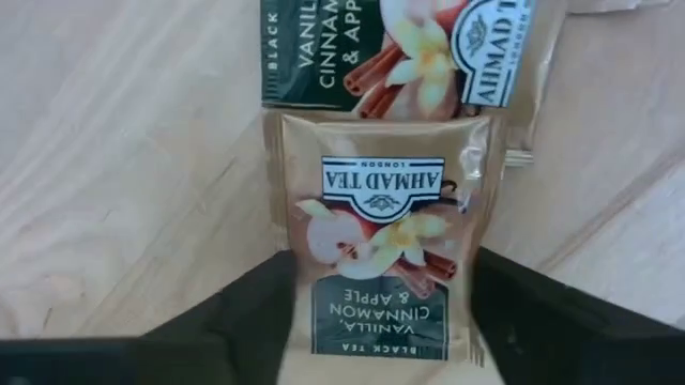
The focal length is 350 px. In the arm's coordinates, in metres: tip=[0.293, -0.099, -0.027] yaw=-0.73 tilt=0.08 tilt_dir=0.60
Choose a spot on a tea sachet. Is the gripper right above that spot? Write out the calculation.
Tea sachet: pixel (381, 251)
Spot straight below the gripper: (377, 256)
Gap right in the image ≈ -0.002 m
Gap up in the image ≈ 0.011 m
Image right, in the arm's axes = (cos(yaw), sin(yaw)) = (cos(-0.73), sin(-0.73)) = (0.745, -0.667)
Image up, in the arm's axes = (-sin(yaw), cos(yaw)) = (0.667, 0.745)
Move = gap right · image right + gap up · image up = -0.002 · (0.745, -0.667) + 0.011 · (0.667, 0.745) = (0.006, 0.010) m
Target = tip + move = (0.293, -0.099) + (0.006, 0.010) = (0.299, -0.089) m
Length of the move = √(0.006² + 0.010²) = 0.012 m
Lined up (within 0.02 m)? 0.012 < 0.02, so yes
